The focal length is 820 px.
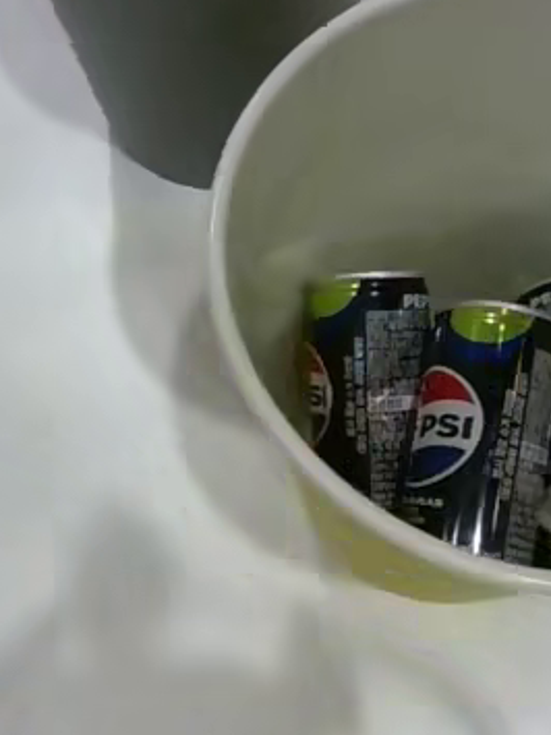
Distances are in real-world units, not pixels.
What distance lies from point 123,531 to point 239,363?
9.32 inches

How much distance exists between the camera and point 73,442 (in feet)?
1.49

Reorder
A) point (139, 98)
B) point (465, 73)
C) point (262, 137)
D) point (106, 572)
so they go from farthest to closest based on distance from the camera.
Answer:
point (139, 98) → point (106, 572) → point (465, 73) → point (262, 137)

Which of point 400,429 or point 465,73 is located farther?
point 400,429

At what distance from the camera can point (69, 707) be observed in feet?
1.30

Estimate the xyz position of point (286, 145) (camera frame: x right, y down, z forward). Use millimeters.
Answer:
(4, -76, 289)

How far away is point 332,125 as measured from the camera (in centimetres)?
30.5

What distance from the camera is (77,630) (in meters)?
0.41

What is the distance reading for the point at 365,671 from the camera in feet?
1.31

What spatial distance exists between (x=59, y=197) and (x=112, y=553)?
228 millimetres

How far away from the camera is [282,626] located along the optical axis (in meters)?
0.41

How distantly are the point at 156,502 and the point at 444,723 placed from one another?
0.19 meters

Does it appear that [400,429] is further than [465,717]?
No

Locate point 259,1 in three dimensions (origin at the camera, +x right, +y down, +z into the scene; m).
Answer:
(-0.007, -0.164, 0.381)

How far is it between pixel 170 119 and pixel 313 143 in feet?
0.59

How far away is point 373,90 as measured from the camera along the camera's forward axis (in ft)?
1.00

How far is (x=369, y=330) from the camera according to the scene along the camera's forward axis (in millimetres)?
336
